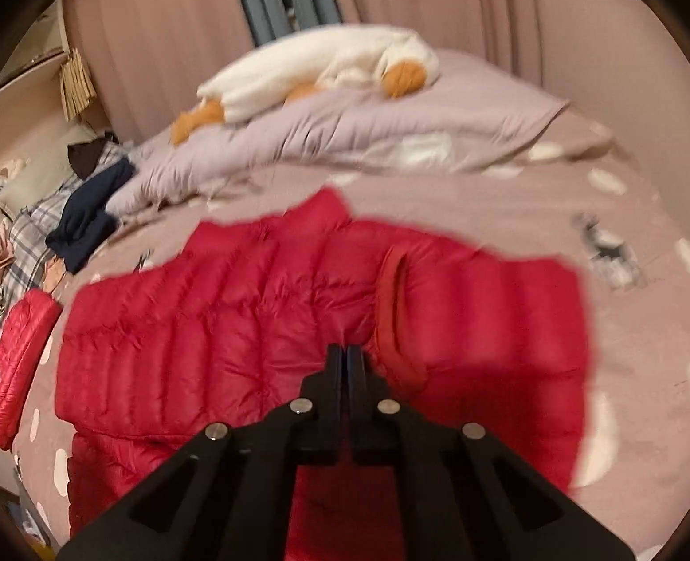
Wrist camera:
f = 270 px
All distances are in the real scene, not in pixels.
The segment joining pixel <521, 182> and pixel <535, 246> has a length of 4.4 in.
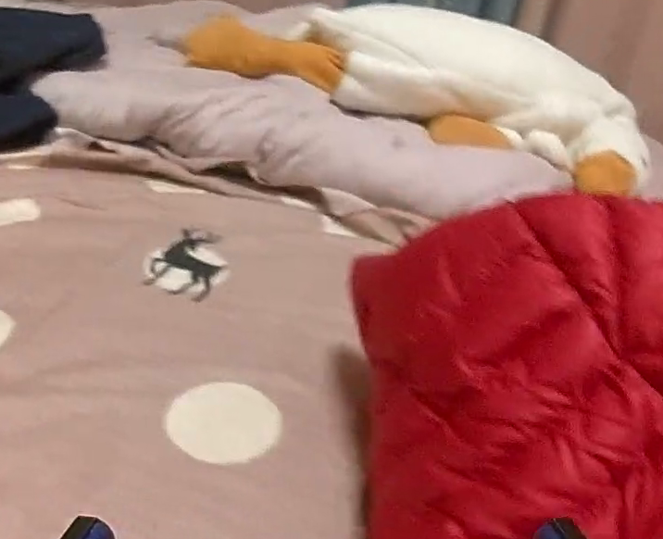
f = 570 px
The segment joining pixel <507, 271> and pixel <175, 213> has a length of 14.9 in.
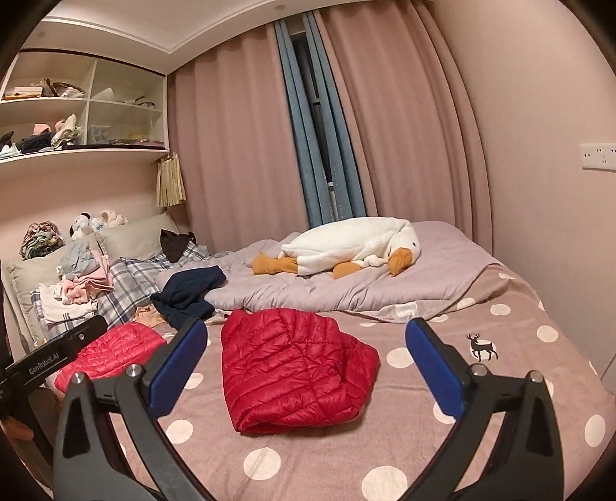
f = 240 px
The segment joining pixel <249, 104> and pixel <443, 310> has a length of 68.3 in.
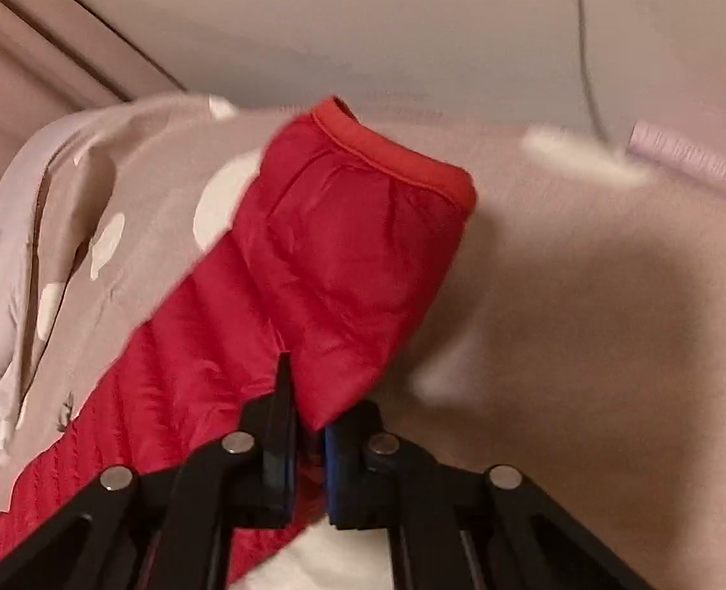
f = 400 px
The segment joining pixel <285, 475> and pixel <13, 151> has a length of 50.4 in.
